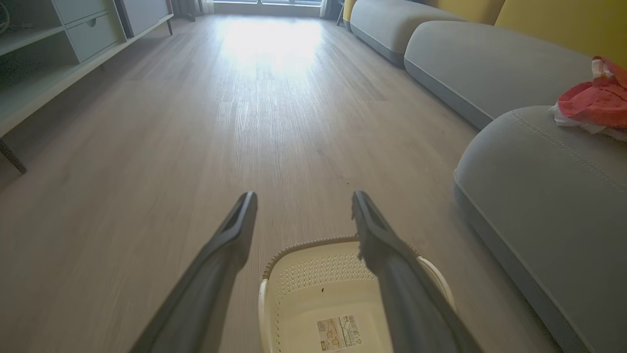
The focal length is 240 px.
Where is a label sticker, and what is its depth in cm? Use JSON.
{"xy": [338, 330], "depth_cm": 47.1}
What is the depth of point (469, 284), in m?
0.566
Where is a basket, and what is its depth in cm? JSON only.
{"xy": [321, 305], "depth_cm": 50.6}
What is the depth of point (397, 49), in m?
1.700
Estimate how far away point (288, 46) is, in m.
2.065
